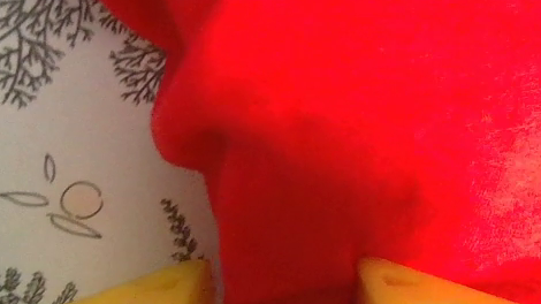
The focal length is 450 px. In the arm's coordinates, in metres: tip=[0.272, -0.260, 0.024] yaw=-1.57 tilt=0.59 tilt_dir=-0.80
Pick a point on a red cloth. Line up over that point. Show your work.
Red cloth: pixel (390, 21)
Where the gripper would land: (279, 278)
Gap right in the picture ~ 0.020 m
Gap up in the picture ~ 0.053 m
Picture right, in the arm's axes = (cos(yaw), sin(yaw)) = (cos(-1.57), sin(-1.57)) = (0.001, -1.000)
Picture up, in the arm's axes = (-sin(yaw), cos(yaw)) = (1.000, 0.001)
Move = gap right * picture right + gap up * picture up = 0.020 * (0.001, -1.000) + 0.053 * (1.000, 0.001) = (0.053, -0.020) m
Target = tip + move = (0.272, -0.260) + (0.053, -0.020) = (0.325, -0.280) m
Distance to move = sqrt(0.053**2 + (-0.020)**2) = 0.057 m
Lined up before the move (within 0.02 m)? 0.057 >= 0.02, so no
